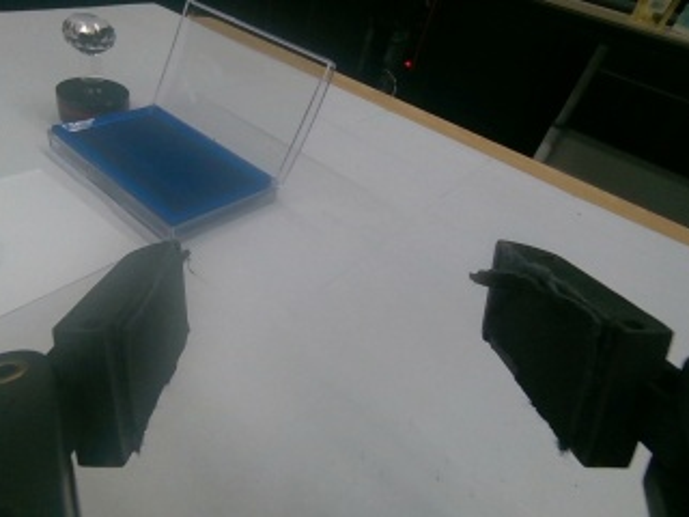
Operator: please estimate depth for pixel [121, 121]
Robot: Roughly 32.3 centimeters from the viewpoint.
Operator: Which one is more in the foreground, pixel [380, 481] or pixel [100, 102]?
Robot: pixel [380, 481]
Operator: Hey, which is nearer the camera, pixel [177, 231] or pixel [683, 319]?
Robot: Pixel [177, 231] is closer.
